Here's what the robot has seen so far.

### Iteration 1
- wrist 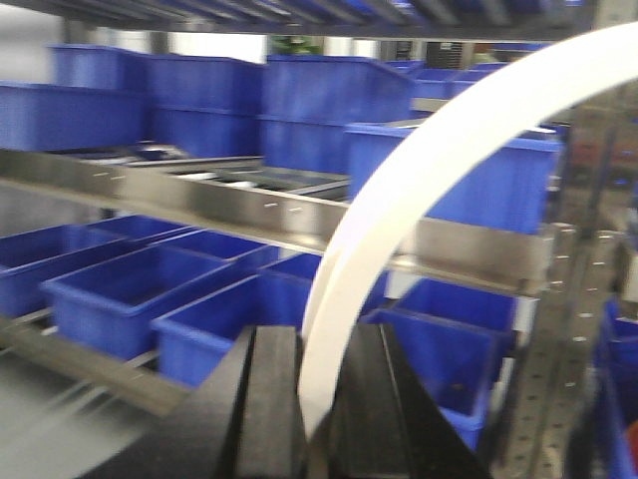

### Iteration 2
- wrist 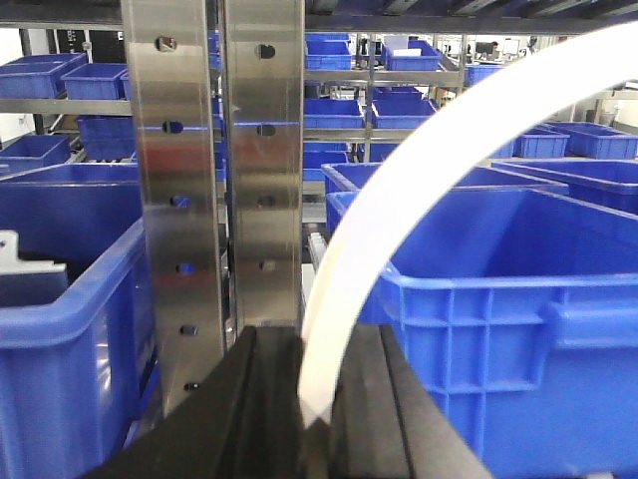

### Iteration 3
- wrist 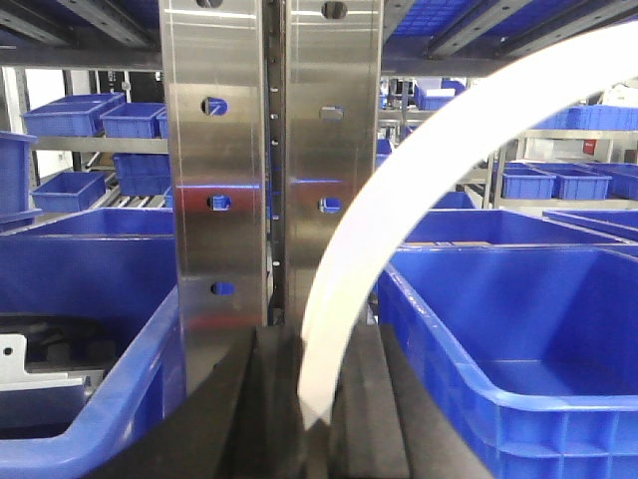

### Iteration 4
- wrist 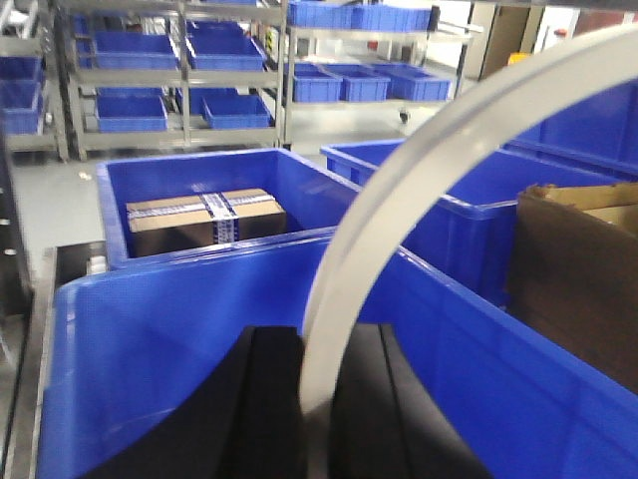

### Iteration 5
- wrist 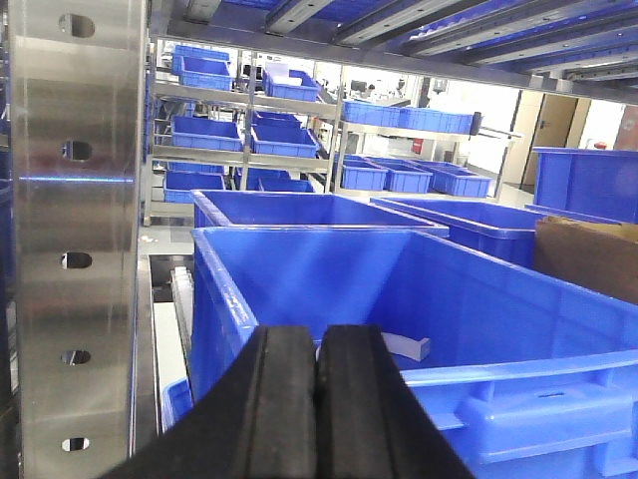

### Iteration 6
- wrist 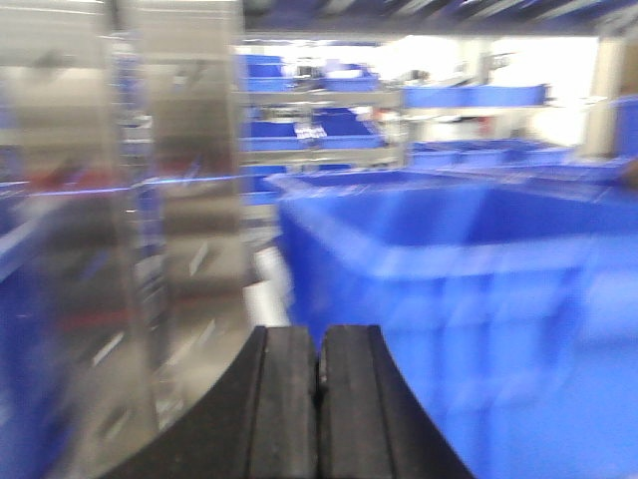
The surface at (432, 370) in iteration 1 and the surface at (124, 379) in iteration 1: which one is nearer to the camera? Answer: surface at (432, 370) in iteration 1
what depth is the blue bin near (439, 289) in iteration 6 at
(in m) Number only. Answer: 0.24
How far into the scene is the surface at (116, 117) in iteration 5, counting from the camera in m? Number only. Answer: 0.21
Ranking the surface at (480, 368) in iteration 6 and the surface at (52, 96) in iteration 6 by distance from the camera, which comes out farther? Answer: surface at (480, 368) in iteration 6
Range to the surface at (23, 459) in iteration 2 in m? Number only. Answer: 0.30
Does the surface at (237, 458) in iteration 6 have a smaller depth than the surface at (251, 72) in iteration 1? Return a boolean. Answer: True
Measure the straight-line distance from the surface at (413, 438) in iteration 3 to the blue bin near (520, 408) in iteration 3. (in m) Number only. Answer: 0.22
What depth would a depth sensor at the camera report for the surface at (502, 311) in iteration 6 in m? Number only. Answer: 0.25
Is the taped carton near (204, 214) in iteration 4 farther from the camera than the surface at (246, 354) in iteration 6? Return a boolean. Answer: True
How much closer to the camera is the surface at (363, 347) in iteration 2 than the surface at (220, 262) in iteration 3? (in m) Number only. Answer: 0.17
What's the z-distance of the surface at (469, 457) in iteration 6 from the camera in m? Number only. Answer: 0.28
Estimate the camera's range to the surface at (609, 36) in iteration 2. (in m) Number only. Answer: 0.10
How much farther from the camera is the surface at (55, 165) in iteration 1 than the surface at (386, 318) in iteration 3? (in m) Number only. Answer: 0.66
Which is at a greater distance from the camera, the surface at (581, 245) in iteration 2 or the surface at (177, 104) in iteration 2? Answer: surface at (581, 245) in iteration 2
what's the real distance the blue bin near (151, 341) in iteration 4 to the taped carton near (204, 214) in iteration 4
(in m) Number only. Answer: 0.40
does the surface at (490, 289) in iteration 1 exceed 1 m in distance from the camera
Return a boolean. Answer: False
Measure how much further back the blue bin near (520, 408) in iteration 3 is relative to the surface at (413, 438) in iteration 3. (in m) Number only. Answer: 0.19
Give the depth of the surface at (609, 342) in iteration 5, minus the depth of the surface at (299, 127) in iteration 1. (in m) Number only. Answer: -1.11
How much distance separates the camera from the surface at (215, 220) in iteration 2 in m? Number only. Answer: 0.32
